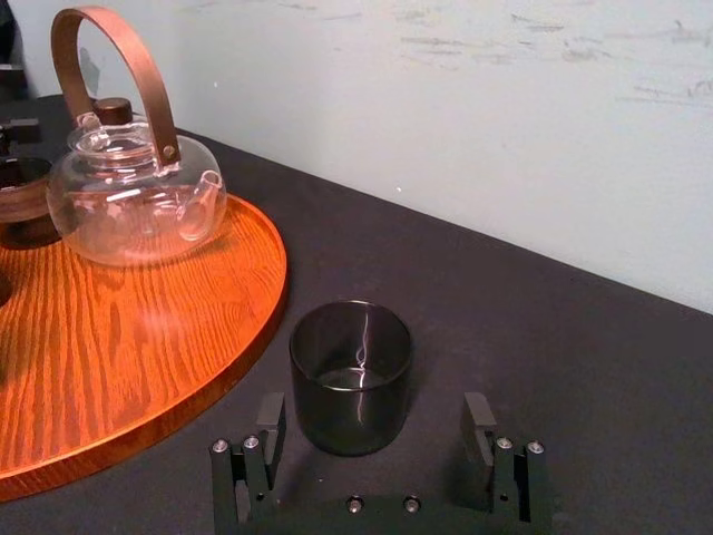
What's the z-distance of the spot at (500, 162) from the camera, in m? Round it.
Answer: 0.41
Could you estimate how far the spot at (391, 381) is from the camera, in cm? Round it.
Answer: 22
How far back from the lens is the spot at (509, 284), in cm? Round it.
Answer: 38
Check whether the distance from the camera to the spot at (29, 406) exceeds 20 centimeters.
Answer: yes
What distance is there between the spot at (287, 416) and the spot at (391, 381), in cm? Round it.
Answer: 9
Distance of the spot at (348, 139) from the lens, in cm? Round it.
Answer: 50
